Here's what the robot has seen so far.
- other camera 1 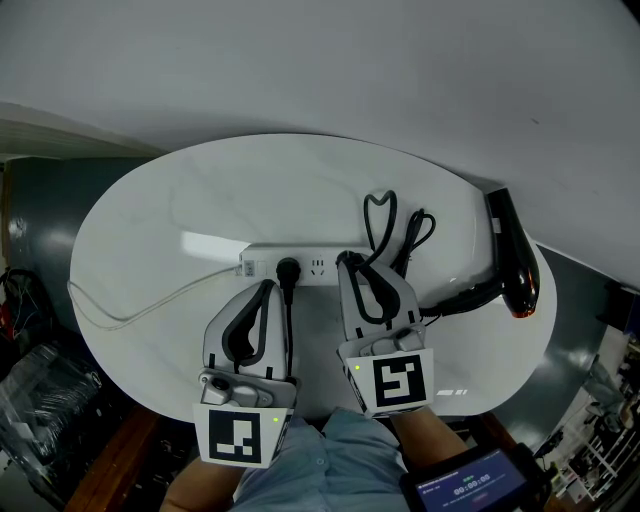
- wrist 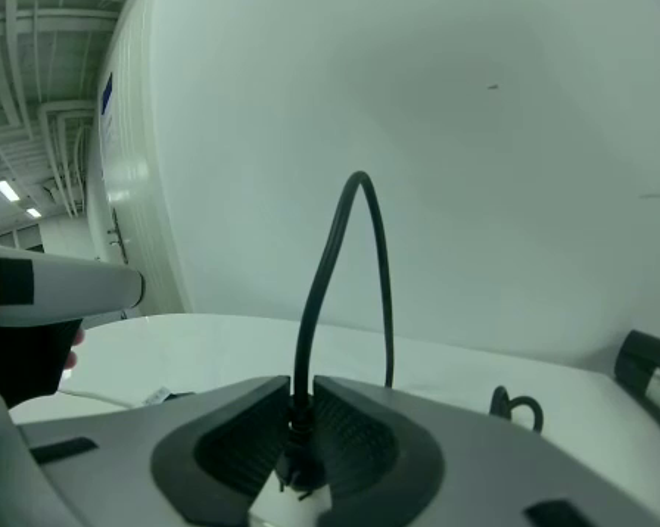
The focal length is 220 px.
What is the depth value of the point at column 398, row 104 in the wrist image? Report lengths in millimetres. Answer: 174 millimeters
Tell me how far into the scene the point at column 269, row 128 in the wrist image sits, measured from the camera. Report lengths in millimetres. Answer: 248 millimeters
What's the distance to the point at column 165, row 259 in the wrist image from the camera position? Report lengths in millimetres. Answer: 536 millimeters
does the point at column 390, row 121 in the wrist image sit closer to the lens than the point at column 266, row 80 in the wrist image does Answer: Yes
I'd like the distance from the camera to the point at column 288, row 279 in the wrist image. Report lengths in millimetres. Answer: 303 millimeters
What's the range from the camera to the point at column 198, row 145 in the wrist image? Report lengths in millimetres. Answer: 327 millimeters
